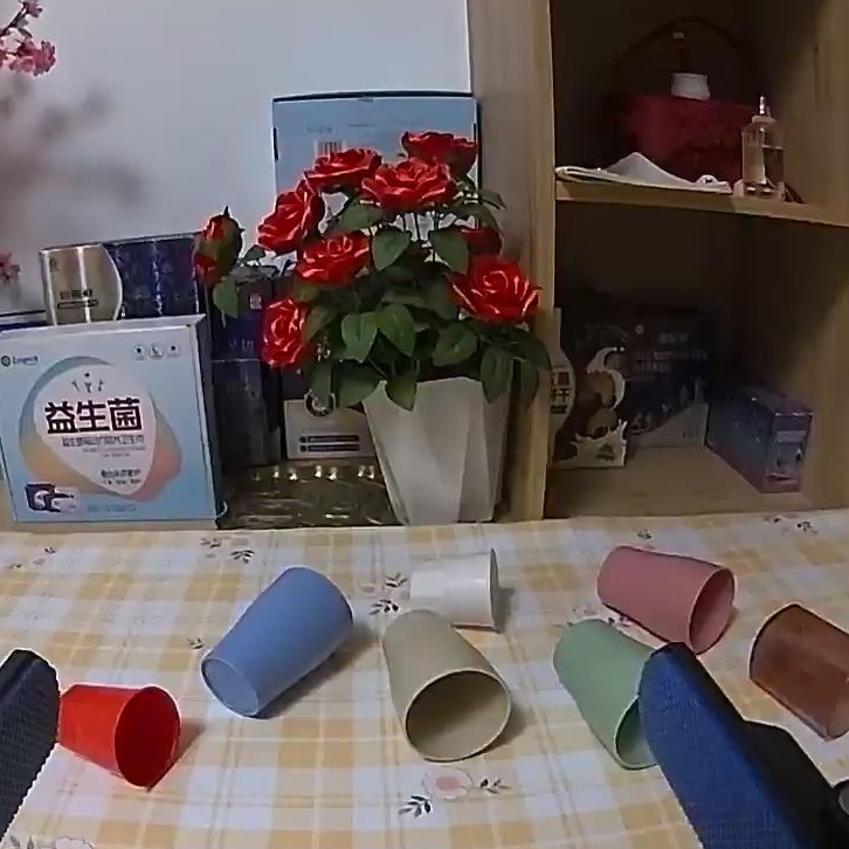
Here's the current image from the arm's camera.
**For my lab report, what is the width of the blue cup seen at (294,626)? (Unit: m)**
0.063 m.

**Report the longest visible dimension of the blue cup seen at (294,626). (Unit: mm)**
116 mm.

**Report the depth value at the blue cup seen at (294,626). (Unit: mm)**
491 mm.

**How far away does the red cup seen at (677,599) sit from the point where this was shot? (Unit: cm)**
49.8 cm.

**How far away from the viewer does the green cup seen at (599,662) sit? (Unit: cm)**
43.3 cm.

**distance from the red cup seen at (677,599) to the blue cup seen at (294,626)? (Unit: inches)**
11.4 in.

